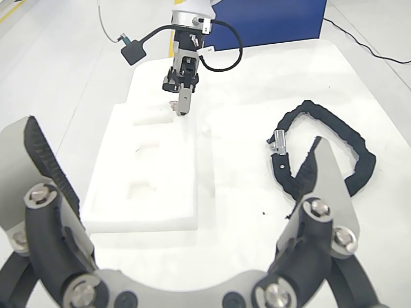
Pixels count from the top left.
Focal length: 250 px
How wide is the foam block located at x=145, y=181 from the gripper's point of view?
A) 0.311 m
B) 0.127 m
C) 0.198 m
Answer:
C) 0.198 m
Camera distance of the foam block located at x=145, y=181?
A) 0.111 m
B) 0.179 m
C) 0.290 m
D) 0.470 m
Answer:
D) 0.470 m
